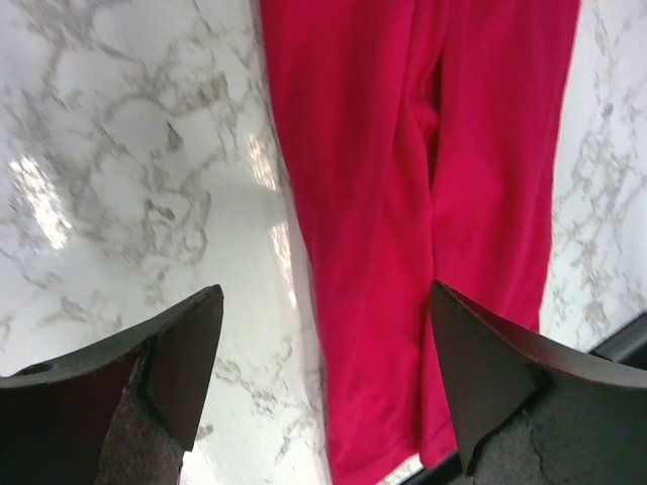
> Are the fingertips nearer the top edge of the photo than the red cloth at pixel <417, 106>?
no
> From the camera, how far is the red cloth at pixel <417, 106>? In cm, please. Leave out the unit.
19.4
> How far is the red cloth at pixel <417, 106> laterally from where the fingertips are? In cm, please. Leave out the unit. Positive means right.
+4.5
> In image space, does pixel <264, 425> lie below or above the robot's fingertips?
below
